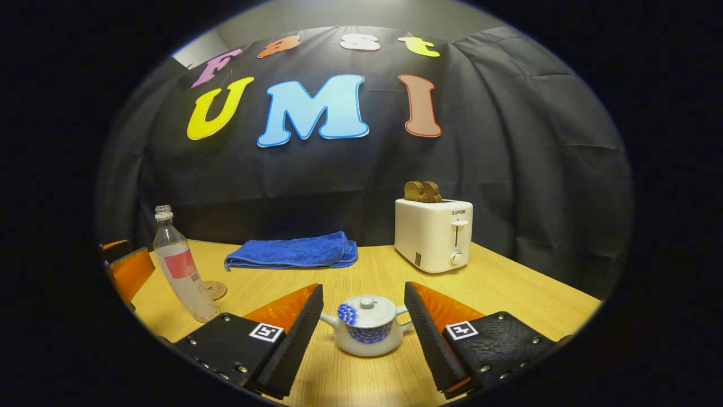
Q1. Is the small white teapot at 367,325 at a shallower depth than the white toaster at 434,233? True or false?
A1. True.

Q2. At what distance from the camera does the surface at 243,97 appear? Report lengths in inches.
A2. Maybe 17 in.

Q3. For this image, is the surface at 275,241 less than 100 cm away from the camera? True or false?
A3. True.

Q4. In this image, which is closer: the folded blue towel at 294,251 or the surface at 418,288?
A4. The surface at 418,288, it seems.

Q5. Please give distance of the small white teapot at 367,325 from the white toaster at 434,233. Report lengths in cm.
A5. approx 24 cm

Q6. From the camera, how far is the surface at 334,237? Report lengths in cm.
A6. It's roughly 52 cm from the lens.

